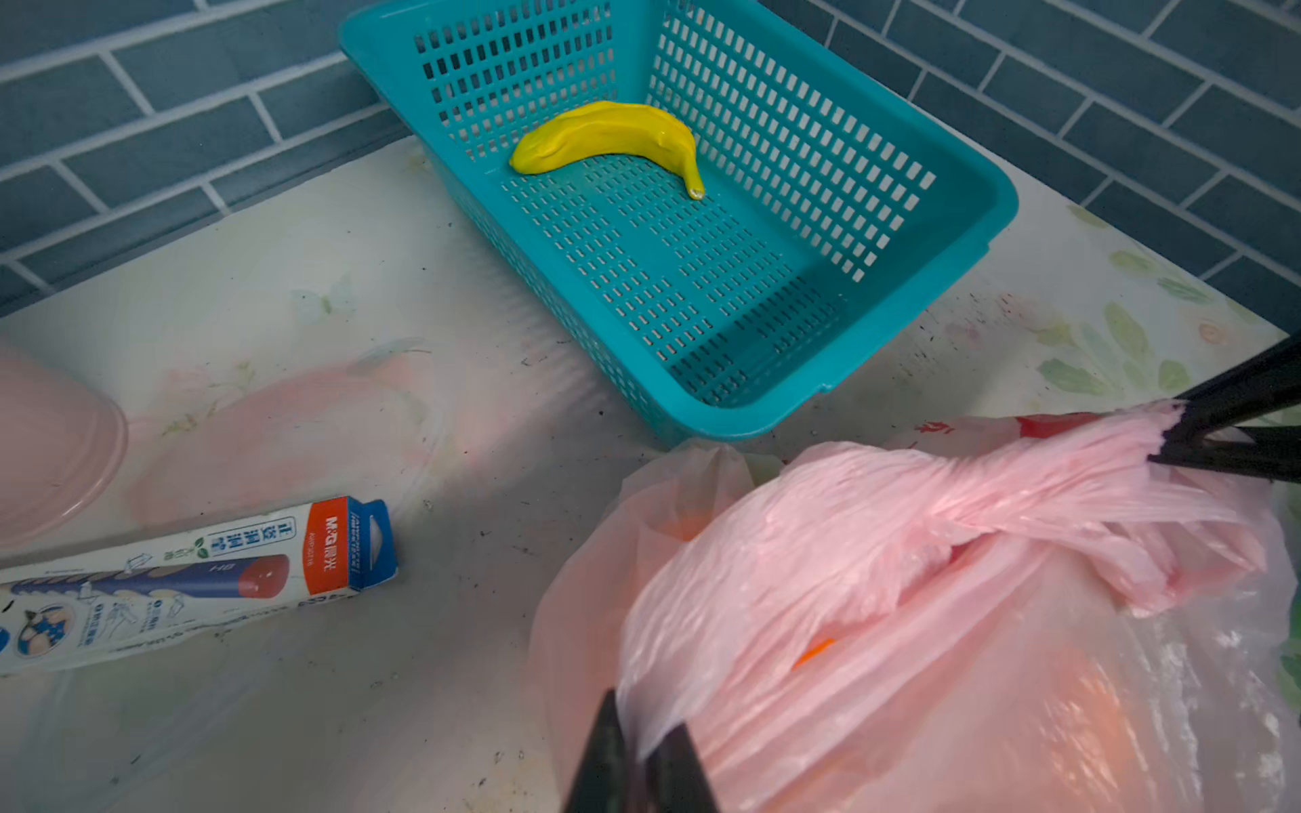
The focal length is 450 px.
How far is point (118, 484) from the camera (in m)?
0.260
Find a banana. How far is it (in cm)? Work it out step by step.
Location: (607, 128)
Opposite edges: (532, 131), (695, 156)
Apparent span = √((695 - 532)² + (156 - 131)²) = 165 px
True span ≈ 13.6 cm
Depth = focal length · true span / apparent span = 450 · 13.6 / 165 = 37.1 cm
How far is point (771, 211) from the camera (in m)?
0.376
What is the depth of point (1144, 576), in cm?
11.6
